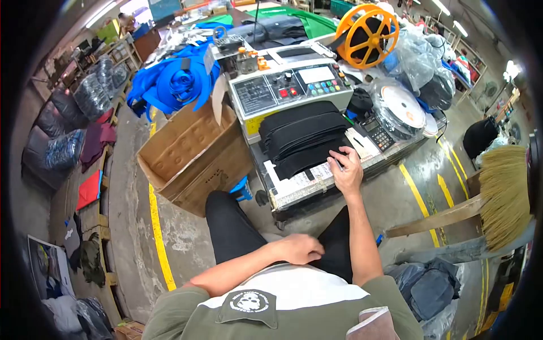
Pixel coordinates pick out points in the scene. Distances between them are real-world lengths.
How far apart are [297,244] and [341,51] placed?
31.79 inches

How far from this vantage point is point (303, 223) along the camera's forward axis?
1.130 metres

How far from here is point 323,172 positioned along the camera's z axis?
0.524 metres

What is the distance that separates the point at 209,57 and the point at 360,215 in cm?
66.0

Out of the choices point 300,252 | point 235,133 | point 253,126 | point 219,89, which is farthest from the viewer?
point 235,133

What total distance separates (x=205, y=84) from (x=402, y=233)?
1.630 meters

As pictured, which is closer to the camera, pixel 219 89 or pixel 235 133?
pixel 219 89

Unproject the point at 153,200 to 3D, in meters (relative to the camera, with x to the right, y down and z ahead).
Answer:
(-1.033, 0.225, 1.199)

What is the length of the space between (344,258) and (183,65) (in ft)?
3.393

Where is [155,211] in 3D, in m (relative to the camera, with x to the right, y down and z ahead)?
(-1.003, 0.310, 1.177)

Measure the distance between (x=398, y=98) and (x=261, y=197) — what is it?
0.747m

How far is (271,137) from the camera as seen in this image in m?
0.488

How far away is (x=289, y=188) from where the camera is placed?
50.4cm

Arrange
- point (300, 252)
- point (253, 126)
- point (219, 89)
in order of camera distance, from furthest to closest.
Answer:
point (219, 89) > point (253, 126) > point (300, 252)

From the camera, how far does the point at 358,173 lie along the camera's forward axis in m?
0.472

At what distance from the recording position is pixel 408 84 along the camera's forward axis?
22.69 inches

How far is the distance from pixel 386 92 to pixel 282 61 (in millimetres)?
487

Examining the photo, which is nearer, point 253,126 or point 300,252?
point 300,252

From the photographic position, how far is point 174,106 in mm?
642

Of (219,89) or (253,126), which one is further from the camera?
(219,89)

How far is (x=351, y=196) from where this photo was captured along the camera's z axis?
0.463 m

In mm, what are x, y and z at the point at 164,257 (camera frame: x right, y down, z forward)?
(-858, 636, 1025)

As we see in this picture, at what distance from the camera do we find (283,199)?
0.492 meters
